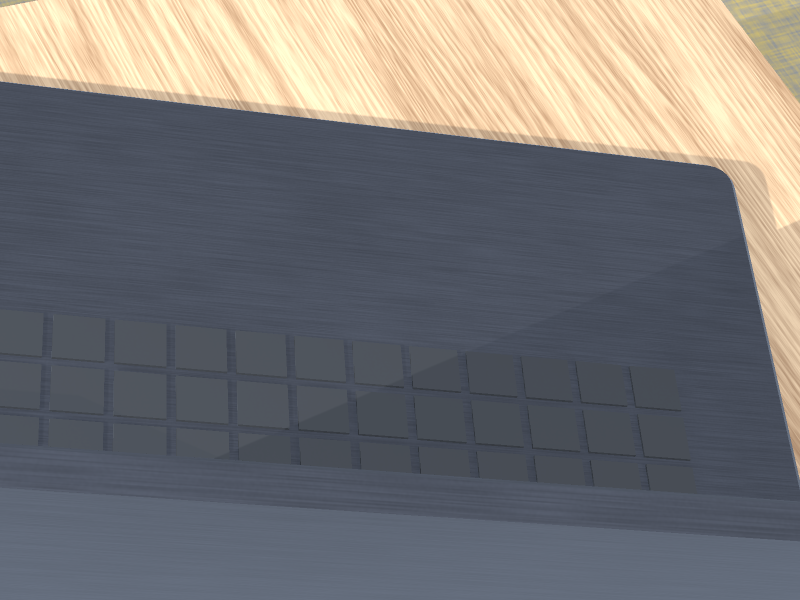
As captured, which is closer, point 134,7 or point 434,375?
point 434,375

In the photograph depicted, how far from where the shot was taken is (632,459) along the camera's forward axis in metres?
0.622

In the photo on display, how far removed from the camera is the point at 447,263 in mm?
650

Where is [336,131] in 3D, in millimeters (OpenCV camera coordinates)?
(-22, -59, 672)

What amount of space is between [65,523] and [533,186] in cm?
35.9

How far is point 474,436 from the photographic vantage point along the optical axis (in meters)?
0.611

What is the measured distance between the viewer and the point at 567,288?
25.88 inches

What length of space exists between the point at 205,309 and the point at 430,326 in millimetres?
74

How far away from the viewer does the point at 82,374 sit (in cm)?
58.6

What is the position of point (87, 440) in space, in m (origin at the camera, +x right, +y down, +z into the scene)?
(-0.093, 0.042, 0.573)

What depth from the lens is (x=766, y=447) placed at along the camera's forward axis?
63.9 cm

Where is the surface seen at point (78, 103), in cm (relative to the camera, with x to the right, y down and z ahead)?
(-10.8, -6.6, 64.9)

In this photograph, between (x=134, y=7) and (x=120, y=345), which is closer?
(x=120, y=345)

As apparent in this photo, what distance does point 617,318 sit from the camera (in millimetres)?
655

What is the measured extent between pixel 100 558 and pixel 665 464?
29.4 centimetres

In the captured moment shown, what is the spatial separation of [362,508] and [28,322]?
0.890 feet

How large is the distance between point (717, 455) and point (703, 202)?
0.109 meters

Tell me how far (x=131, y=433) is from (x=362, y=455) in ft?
0.234

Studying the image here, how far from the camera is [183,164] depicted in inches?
25.42

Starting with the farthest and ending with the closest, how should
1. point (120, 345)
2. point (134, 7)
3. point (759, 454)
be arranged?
point (134, 7) → point (759, 454) → point (120, 345)

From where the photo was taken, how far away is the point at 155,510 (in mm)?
342

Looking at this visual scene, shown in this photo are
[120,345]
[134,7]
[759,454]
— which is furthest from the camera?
[134,7]

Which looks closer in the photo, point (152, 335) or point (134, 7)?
point (152, 335)
